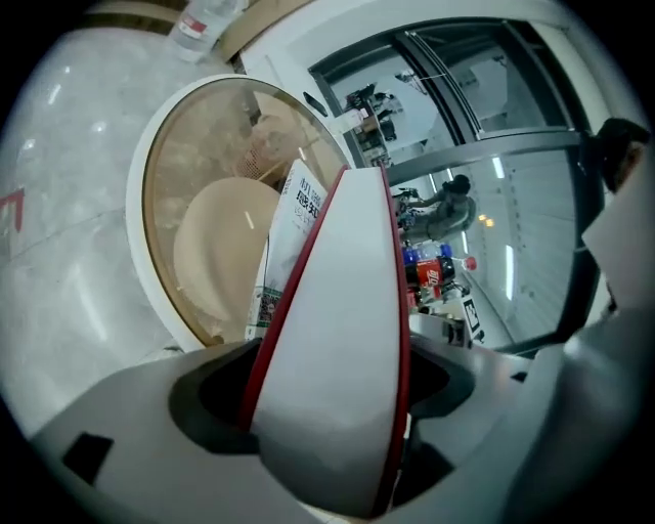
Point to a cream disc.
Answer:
(221, 256)

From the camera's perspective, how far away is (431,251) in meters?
0.34

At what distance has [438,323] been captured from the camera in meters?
0.17
